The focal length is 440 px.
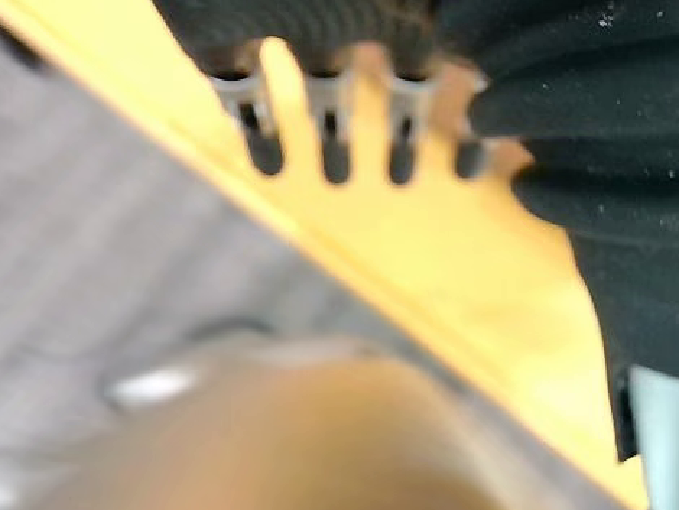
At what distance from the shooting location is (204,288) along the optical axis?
0.544m

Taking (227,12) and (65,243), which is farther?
(65,243)

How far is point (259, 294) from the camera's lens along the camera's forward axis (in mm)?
556

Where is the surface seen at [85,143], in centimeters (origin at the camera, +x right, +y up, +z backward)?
(-30.7, 13.4, -54.4)

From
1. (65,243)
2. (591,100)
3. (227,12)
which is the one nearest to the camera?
(591,100)

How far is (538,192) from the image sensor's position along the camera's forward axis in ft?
0.279

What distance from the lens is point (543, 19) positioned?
0.061 meters

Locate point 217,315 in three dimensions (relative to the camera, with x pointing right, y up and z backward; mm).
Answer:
(-150, -76, -543)

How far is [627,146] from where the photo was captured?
0.234ft

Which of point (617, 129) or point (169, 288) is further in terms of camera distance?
point (169, 288)

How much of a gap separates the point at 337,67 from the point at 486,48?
50 mm

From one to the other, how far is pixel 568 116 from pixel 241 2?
0.065 m

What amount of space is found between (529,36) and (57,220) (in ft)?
1.920

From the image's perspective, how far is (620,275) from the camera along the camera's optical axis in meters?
0.104

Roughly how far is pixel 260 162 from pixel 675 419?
0.151 m

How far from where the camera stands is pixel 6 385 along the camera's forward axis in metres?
0.489

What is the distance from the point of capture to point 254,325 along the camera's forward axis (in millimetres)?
549

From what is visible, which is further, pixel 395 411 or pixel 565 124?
pixel 395 411

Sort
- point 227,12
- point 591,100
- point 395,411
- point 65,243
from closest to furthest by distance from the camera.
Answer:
point 591,100 < point 227,12 < point 395,411 < point 65,243

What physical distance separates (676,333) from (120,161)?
0.582 metres

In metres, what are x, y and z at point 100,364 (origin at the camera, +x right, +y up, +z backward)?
(-0.276, -0.127, -0.509)

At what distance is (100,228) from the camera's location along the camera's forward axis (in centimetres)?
53.2
